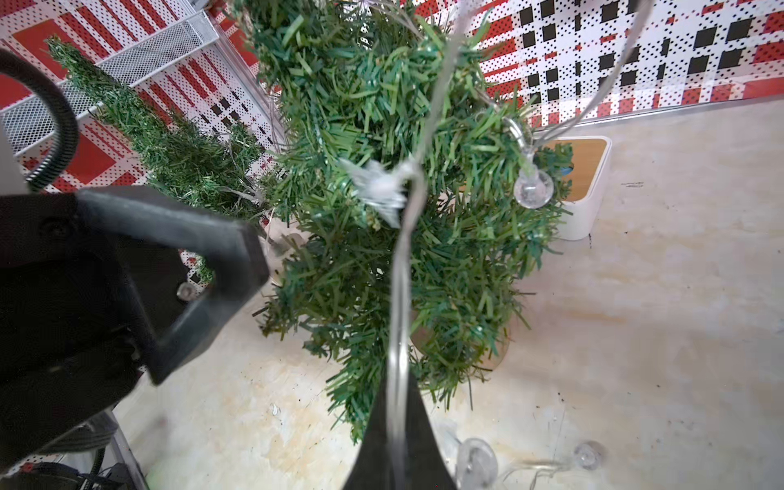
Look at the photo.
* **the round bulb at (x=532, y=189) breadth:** 2 centimeters.
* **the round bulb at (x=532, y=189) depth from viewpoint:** 13 centimeters.
